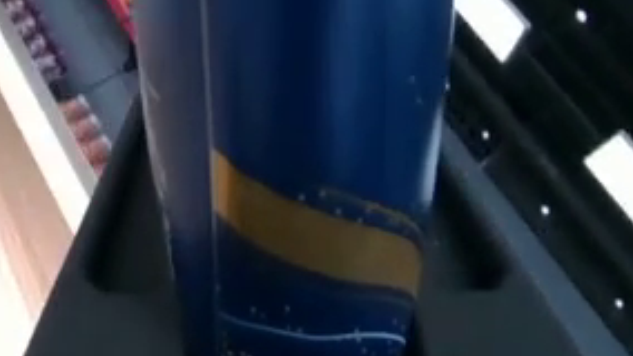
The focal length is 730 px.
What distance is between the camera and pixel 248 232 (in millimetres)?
63

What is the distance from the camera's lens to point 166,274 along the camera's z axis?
0.268ft

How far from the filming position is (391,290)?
2.76 inches

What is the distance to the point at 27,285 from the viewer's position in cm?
53.4

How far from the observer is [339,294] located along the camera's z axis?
2.65 inches

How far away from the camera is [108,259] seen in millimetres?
82

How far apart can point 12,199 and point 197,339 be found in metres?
0.526

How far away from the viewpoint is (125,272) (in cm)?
8.2

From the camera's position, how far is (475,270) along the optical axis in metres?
0.087

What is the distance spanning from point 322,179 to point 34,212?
1.742 feet

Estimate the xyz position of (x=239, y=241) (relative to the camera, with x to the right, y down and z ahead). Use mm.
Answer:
(-7, 5, 64)

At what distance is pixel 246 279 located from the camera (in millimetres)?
66

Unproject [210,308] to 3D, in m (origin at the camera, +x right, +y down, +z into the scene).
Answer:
(-0.010, 0.012, 0.069)

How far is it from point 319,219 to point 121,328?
0.025 m

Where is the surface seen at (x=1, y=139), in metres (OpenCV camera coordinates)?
(-0.250, -0.029, 0.557)
